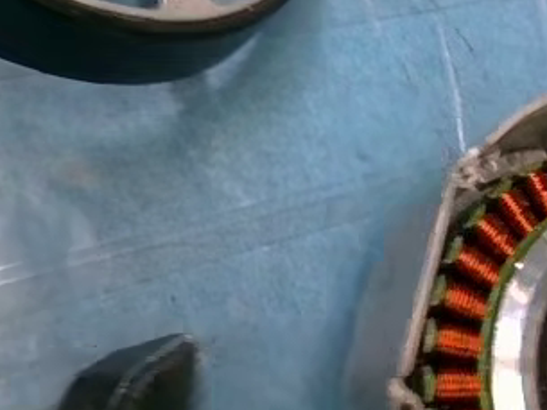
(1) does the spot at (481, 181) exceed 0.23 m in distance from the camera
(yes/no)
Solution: no
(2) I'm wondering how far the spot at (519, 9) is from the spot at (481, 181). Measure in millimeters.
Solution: roughly 61 mm
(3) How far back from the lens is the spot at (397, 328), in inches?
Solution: roughly 4 in
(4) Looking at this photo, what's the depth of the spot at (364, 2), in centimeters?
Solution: roughly 14 cm
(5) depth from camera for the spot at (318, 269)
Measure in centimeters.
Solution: roughly 12 cm
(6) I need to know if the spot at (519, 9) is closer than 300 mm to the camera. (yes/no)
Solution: yes
